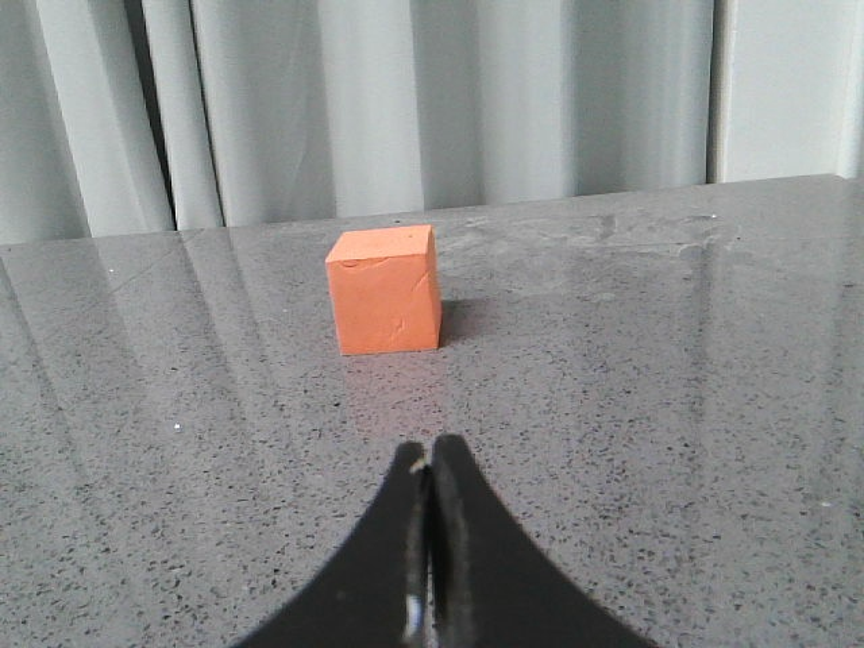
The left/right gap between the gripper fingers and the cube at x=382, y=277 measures 3.1 centimetres to the left.
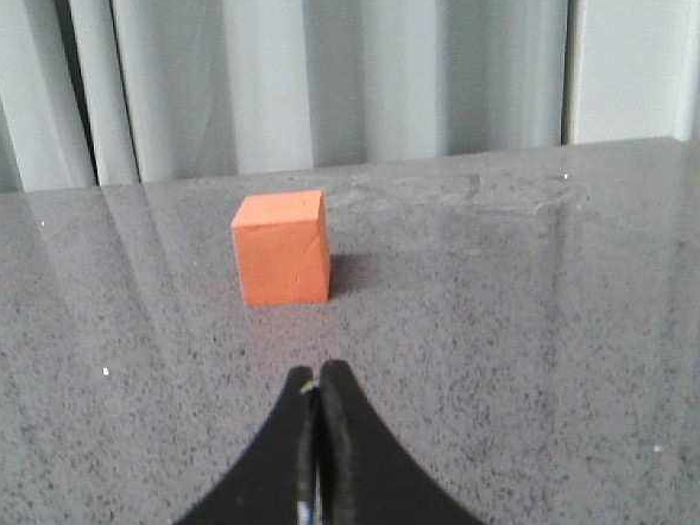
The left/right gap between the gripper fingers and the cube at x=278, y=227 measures 3.0 centimetres to the left.
